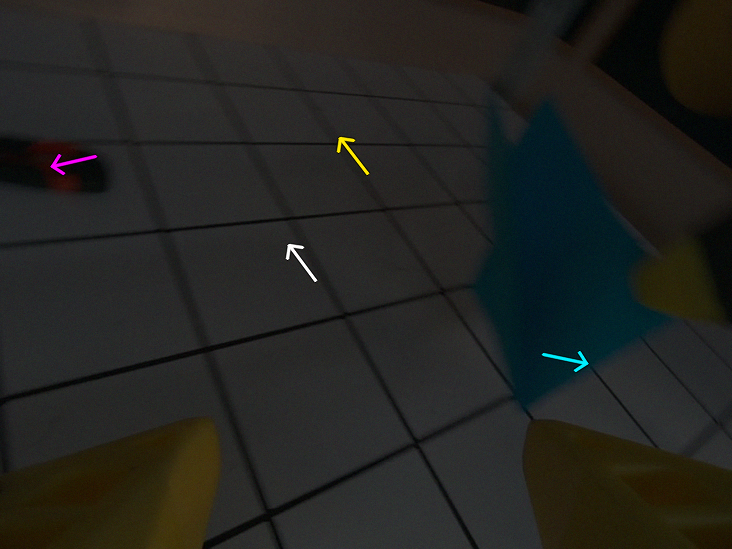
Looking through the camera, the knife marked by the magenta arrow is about 29.4 cm away.
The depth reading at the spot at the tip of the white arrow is 35.5 cm.
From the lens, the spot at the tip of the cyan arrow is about 21.3 cm away.
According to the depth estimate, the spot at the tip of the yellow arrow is 48.5 cm from the camera.
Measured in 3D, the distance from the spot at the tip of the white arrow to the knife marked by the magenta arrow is 16.6 cm.
